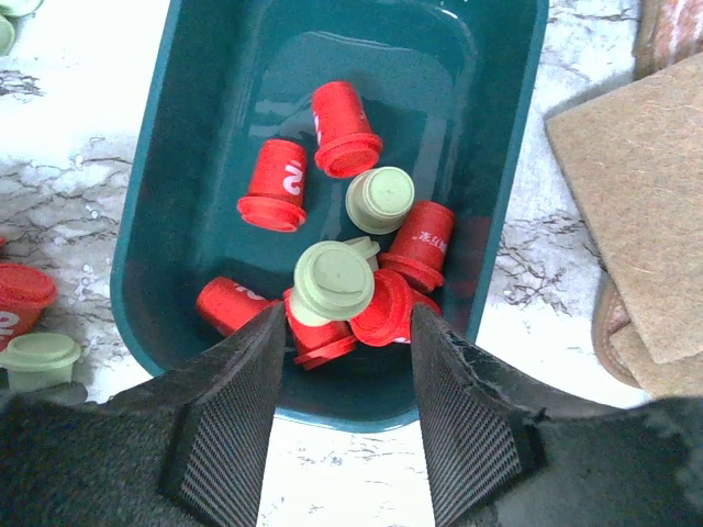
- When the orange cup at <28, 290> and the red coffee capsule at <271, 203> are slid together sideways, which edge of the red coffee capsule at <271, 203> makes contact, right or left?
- left
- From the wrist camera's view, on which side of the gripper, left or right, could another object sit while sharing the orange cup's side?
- left
